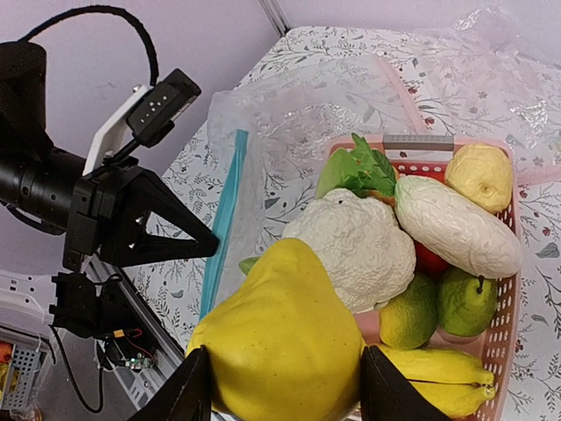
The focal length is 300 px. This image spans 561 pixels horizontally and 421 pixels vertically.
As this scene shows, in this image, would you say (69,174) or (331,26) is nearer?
(69,174)

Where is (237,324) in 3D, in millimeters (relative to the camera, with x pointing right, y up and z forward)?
(-14, -37, 90)

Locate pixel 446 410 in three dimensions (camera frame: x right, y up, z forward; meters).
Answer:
(0.146, -0.178, 0.196)

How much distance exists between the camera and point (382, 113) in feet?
1.42

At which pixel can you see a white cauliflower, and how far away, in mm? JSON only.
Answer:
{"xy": [360, 246], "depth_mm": 210}

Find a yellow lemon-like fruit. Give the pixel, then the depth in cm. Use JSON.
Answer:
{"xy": [285, 342], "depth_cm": 8.5}

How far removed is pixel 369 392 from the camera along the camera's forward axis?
0.262 feet

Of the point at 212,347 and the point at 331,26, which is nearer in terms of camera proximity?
the point at 212,347

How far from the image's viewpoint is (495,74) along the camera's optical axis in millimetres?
374

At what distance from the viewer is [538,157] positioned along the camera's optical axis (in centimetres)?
29.4

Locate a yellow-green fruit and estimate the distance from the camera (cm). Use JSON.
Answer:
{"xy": [408, 311], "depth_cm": 22.8}

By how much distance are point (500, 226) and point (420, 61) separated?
0.40 meters

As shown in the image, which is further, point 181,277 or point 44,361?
point 44,361

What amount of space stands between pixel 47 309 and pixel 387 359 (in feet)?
1.43

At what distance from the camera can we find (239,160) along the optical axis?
207 millimetres

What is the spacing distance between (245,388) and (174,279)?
1.350ft

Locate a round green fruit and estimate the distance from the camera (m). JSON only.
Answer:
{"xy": [465, 298], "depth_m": 0.205}

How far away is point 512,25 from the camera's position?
0.34m

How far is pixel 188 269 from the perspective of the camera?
17.69 inches

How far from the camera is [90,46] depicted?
1.373ft

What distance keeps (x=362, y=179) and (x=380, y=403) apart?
0.713ft
